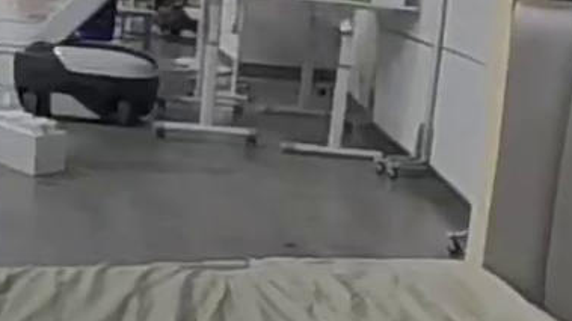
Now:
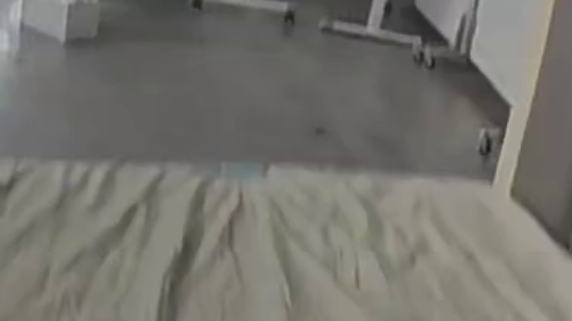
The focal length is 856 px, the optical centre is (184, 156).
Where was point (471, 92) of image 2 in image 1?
[434, 198]
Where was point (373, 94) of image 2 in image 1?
[339, 208]
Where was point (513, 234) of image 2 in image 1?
[489, 299]
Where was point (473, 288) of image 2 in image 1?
out of view
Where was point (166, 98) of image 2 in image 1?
[136, 223]
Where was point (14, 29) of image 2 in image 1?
out of view
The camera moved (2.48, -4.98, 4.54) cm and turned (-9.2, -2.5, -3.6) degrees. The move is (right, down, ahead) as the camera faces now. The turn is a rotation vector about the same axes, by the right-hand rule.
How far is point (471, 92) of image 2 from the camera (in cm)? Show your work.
In image 1: (434, 198)
Lens distortion: too large to triangulate
Estimated depth ≈ 321.9 cm
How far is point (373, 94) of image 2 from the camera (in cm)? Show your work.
In image 1: (339, 208)
Lens distortion: small
Corrected for the turn = (339, 208) rotated by (9.2, 2.5, 3.6) degrees = (379, 81)
Disparity in y = 81 - 94 = -13 px
Pixels from centre = 81 - 156 = -75 px
Depth = (focal length × move down - pixels from centre × move ahead) / disparity = (856 × (-4.98) - (-75) × 4.54) / (-13) = (-4262.88 - (-340.5)) / (-13) = -3922.38 / (-13) = 301.7 cm
